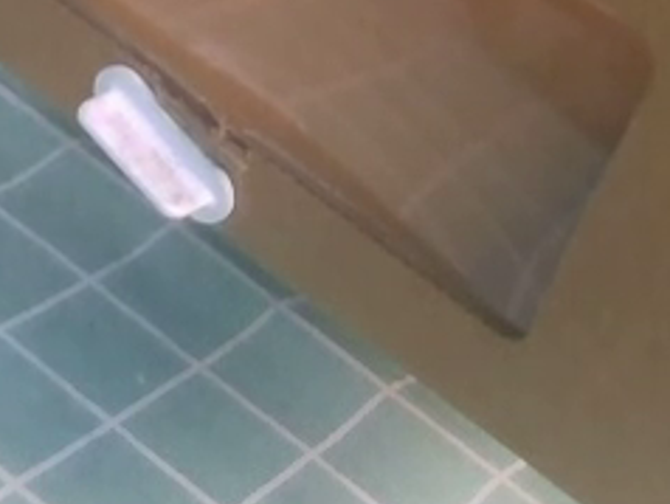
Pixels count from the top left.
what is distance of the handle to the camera around 13.7 inches
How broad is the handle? around 0.6 inches
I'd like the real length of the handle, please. around 1.5 inches
